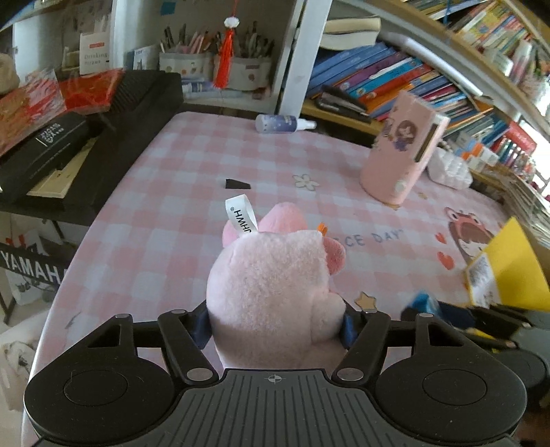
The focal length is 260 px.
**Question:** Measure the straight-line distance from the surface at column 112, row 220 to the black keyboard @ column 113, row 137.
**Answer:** 135 mm

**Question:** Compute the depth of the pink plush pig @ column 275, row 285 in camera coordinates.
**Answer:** 105 mm

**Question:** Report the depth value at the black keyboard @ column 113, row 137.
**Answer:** 279 mm

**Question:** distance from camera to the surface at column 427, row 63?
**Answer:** 404 mm

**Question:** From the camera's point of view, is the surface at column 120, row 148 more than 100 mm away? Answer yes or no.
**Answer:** yes

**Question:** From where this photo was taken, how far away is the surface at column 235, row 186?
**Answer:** 307 mm

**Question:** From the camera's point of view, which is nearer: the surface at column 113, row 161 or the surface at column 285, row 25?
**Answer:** the surface at column 113, row 161

